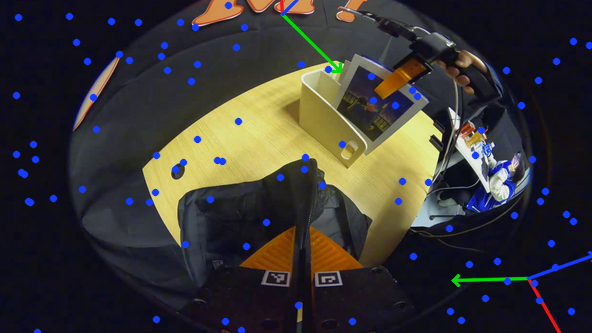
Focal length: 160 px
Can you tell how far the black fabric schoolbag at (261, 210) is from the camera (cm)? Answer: about 32.1 centimeters
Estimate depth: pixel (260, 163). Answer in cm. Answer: about 42.1 centimeters
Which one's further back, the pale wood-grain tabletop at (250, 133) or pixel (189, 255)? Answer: the pale wood-grain tabletop at (250, 133)
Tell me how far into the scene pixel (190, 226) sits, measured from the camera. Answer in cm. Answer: about 25.5 centimeters
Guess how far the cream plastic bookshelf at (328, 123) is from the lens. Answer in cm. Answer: about 36.6 centimeters
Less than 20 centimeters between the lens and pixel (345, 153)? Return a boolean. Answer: false
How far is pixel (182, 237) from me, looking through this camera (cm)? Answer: about 24.2 centimeters
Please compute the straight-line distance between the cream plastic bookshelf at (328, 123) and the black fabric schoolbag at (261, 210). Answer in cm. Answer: about 28.3 centimeters
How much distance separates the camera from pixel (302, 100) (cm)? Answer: about 37.4 centimeters
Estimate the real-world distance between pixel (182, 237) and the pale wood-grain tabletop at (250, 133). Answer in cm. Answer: about 39.0 centimeters
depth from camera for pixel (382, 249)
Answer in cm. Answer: about 33.3 centimeters
